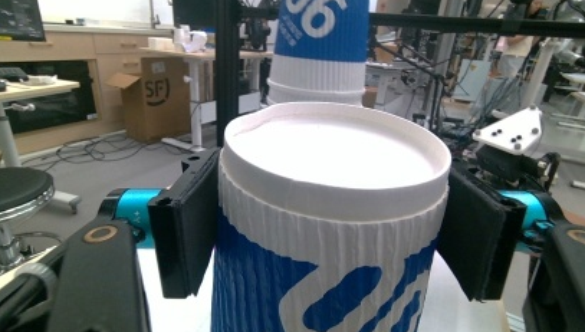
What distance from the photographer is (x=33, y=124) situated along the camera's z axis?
6.776 feet

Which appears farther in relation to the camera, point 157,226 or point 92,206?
point 92,206

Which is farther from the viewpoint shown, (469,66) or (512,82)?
(469,66)

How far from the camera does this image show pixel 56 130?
2.184 m

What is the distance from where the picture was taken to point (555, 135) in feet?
12.626

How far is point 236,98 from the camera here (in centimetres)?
148.7

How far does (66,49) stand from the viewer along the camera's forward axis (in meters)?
2.118

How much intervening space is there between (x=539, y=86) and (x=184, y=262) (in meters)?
3.278

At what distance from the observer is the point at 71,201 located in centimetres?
148.1

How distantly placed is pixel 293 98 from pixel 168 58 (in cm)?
242.6

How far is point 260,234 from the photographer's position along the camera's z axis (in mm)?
71

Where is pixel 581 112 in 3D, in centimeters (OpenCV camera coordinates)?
(436.2, -80.3, 469.0)

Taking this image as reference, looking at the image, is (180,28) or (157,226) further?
(180,28)

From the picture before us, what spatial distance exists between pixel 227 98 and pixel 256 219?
1.456 metres

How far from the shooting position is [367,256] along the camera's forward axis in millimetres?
67

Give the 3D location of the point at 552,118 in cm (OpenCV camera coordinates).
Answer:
(389.4, -71.0, 463.9)

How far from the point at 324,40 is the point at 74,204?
5.599 feet

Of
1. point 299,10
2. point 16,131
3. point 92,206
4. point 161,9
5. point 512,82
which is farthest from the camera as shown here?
point 161,9

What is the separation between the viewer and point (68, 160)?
2036 mm

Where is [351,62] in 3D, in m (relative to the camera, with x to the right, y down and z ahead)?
(0.041, -0.072, 0.216)

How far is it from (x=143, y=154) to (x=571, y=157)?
3.925m

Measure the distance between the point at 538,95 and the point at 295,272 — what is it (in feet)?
10.875

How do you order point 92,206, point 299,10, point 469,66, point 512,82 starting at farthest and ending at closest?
point 469,66 > point 512,82 > point 92,206 > point 299,10
